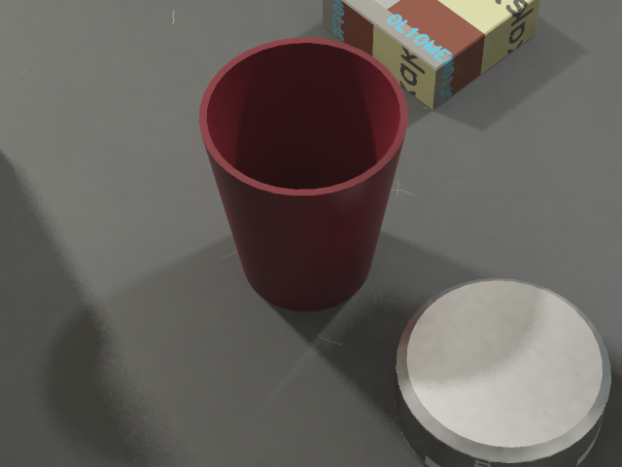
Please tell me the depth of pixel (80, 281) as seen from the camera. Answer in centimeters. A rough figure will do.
66 centimeters
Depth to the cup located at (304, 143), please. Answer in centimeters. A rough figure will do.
65 centimeters
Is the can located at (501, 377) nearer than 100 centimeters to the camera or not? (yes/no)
yes
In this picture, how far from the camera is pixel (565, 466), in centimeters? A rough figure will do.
59 centimeters
